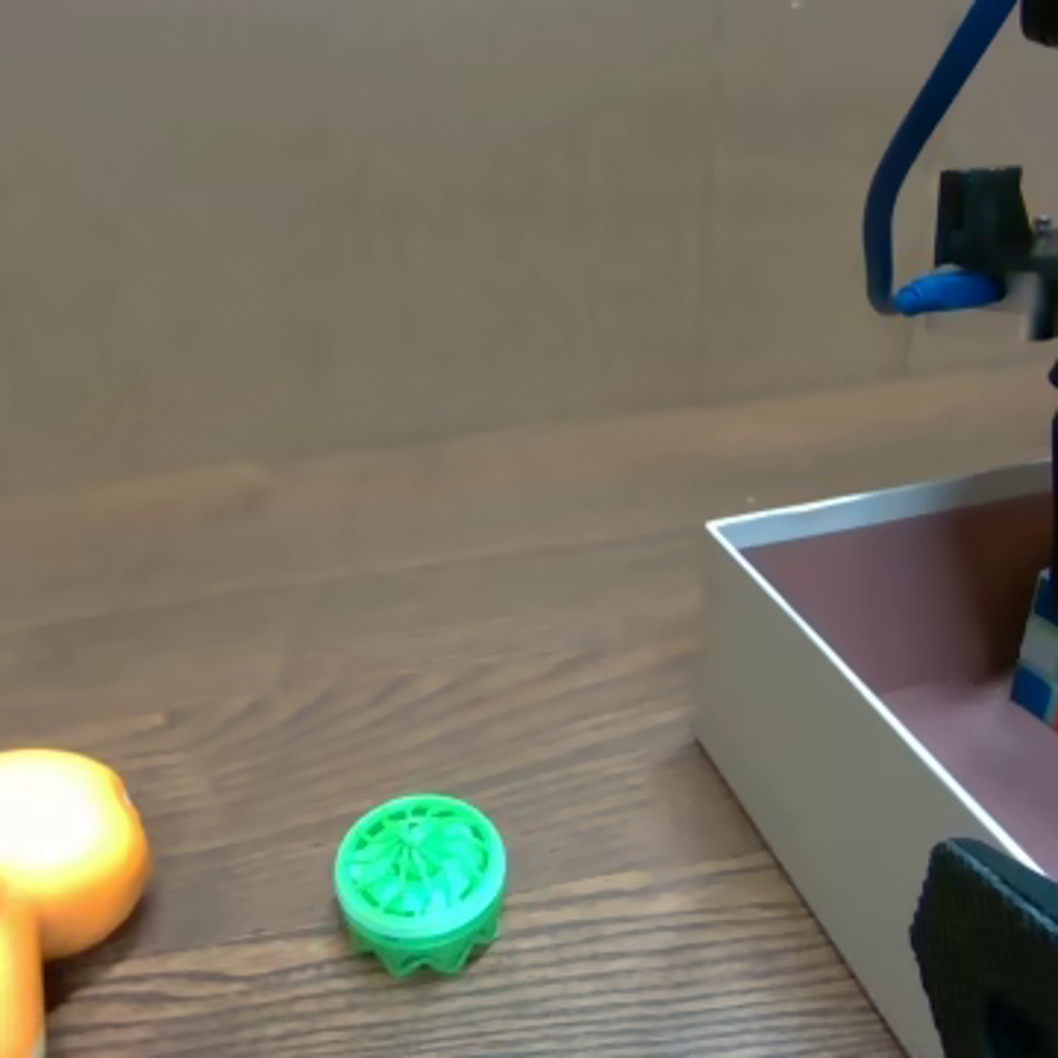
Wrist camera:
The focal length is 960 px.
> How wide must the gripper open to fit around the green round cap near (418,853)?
Approx. 1.9 in
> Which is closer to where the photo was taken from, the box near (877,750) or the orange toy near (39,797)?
The box
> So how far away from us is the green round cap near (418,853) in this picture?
Approx. 11.2 in
